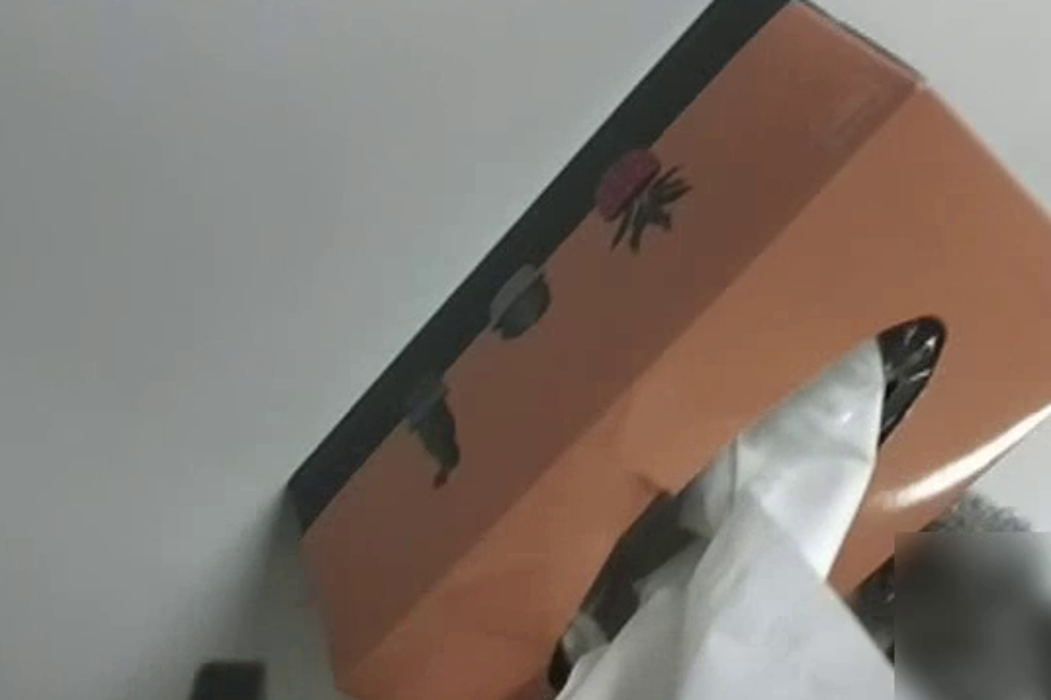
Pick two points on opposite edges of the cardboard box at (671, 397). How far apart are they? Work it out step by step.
Physical span ≈ 23.1 cm
Edge pixels: (350, 692), (966, 128)
Apparent span = sqrt((966 - 350)^2 + (692 - 128)^2) = 835 px
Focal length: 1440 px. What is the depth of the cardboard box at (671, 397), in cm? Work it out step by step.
Depth = focal length * physical span / apparent span = 1440 * 23.1 / 835 = 39.8 cm
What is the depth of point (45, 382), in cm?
49.8
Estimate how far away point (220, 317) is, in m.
0.495
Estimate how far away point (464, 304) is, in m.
0.498
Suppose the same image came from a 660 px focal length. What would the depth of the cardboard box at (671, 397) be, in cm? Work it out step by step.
Depth = focal length * physical span / apparent span = 660 * 23.1 / 835 = 18.3 cm
